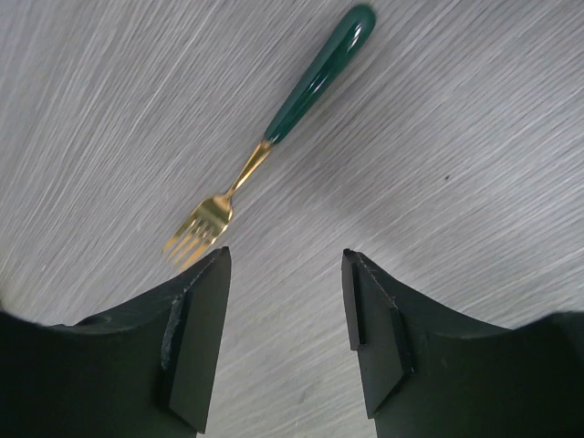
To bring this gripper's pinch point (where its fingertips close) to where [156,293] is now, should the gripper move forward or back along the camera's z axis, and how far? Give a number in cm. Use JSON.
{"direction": "back", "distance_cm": 5.3}

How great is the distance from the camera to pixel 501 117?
0.569ft

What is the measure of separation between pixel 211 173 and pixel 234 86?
57 millimetres

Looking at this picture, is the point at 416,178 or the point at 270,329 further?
the point at 270,329

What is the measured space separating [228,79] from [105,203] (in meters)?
0.138

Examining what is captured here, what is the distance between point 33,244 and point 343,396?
28.9cm

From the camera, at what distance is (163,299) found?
0.295ft

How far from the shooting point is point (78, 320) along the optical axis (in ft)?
1.075

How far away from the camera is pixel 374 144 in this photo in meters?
0.196

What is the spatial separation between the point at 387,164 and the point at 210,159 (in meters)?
0.109

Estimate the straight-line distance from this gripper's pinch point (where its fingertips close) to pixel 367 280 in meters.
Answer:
0.045

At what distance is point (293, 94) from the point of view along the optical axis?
0.636ft

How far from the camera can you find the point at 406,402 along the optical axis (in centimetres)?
7.4

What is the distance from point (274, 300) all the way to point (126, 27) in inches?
7.77

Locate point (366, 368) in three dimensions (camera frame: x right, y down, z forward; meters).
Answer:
(0.023, 0.048, 0.114)

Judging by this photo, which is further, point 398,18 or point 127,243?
point 127,243

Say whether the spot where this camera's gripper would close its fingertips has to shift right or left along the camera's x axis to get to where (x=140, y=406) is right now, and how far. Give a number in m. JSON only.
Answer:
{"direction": "left", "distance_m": 0.027}

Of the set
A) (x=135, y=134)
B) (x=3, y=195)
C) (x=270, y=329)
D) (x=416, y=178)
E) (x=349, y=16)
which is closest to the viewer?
(x=349, y=16)

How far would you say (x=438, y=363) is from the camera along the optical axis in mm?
57

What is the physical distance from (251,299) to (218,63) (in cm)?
15.8

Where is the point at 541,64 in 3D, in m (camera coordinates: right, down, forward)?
(0.113, -0.070, 0.161)

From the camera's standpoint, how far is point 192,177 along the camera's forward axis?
23.6cm

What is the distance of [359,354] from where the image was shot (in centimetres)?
12.7

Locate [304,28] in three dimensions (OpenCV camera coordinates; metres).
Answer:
(0.006, -0.099, 0.184)

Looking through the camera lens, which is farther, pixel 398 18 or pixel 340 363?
pixel 340 363

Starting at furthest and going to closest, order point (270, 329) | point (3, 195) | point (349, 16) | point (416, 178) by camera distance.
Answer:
point (3, 195), point (270, 329), point (416, 178), point (349, 16)

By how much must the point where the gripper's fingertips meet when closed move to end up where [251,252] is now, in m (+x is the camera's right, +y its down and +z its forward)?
(-0.026, 0.005, 0.095)
